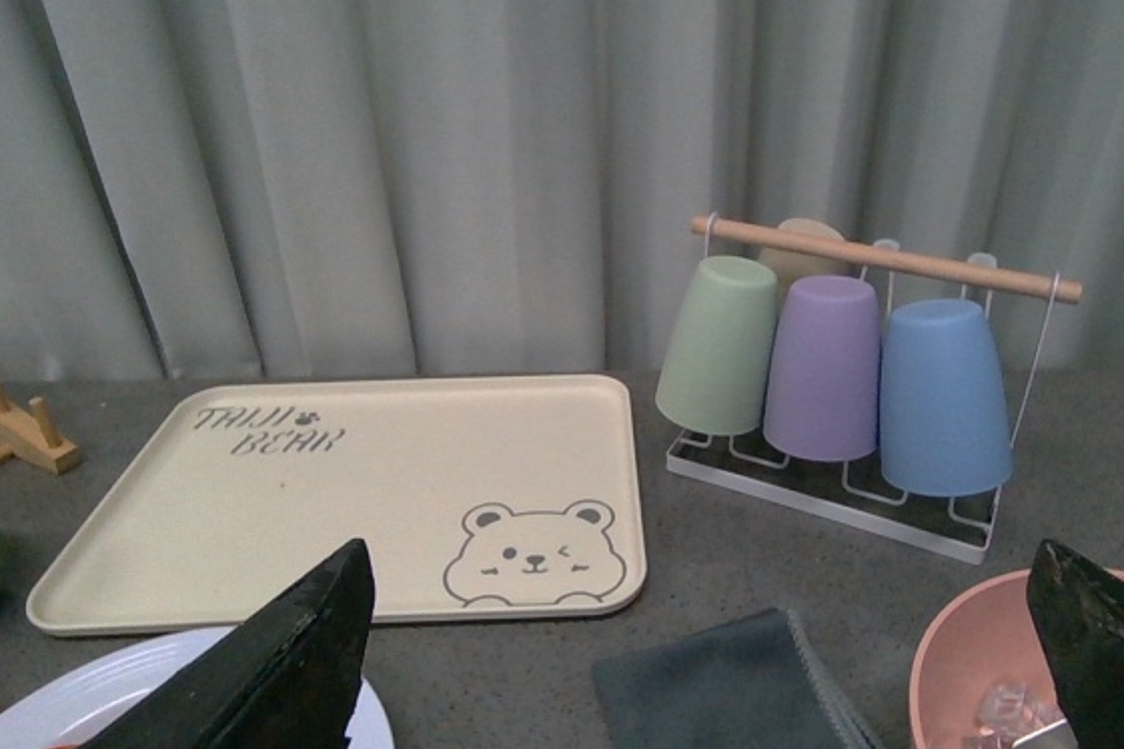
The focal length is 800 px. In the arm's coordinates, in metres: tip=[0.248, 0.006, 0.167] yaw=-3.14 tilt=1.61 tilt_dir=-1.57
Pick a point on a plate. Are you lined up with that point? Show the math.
Plate: at (81, 701)
Going straight down, the gripper lands: below the image
Gap right in the image ~ -0.294 m
Gap up in the image ~ 0.202 m
Image right, in the arm's axes = (cos(yaw), sin(yaw)) = (cos(-3.14), sin(-3.14)) = (-1.000, -0.002)
Image up, in the arm's axes = (-sin(yaw), cos(yaw)) = (0.002, -1.000)
Move = gap right * image right + gap up * image up = -0.294 * (-1.000, -0.002) + 0.202 * (0.002, -1.000) = (0.294, -0.201) m
New position = tip + move = (0.248, 0.006) + (0.294, -0.201) = (0.542, -0.195) m
Length of the move = sqrt(0.294**2 + (-0.201)**2) = 0.356 m
Lined up (within 0.02 m)? 0.356 >= 0.02, so no
